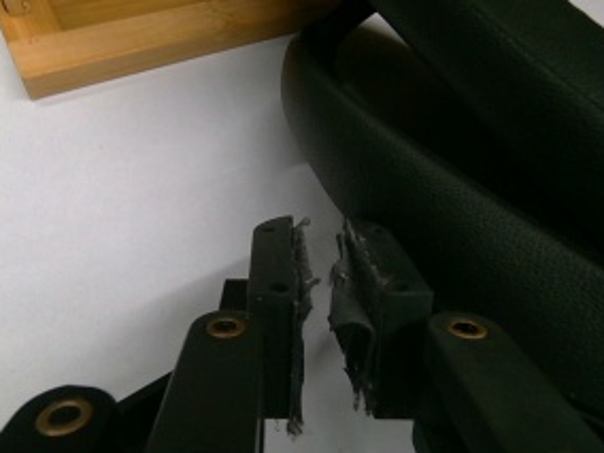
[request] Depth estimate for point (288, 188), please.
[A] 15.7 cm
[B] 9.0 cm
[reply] [A]
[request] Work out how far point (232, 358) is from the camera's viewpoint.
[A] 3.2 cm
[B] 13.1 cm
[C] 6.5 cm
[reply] [C]
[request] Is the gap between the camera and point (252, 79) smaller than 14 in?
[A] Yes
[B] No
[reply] [A]
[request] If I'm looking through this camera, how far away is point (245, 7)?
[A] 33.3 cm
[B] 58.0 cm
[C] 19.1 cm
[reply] [C]
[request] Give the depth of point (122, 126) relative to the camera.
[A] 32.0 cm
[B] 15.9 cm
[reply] [B]
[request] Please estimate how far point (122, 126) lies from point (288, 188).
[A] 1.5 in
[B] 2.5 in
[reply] [B]
